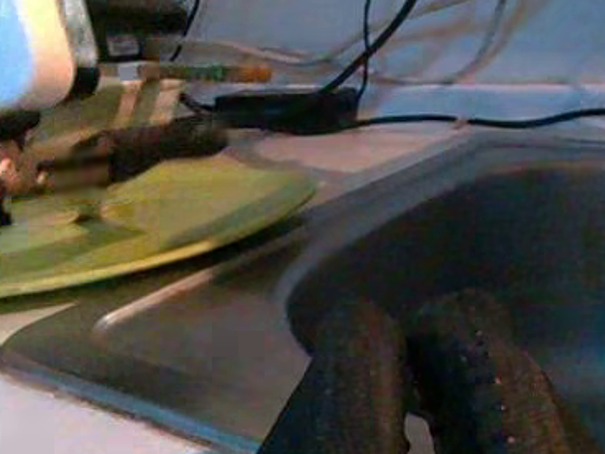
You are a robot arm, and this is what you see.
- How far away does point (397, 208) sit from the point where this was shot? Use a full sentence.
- In camera coordinates, point (397, 208) has a depth of 13.8 inches.
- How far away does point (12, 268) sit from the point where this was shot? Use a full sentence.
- In camera coordinates, point (12, 268) has a depth of 9.9 inches.
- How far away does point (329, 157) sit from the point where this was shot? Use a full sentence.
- In camera coordinates, point (329, 157) has a depth of 19.3 inches.
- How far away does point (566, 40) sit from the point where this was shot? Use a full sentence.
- In camera coordinates, point (566, 40) has a depth of 20.0 inches.
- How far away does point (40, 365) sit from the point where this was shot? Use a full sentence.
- In camera coordinates, point (40, 365) has a depth of 7.5 inches.
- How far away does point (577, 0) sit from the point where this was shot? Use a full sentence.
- In camera coordinates, point (577, 0) has a depth of 19.4 inches.
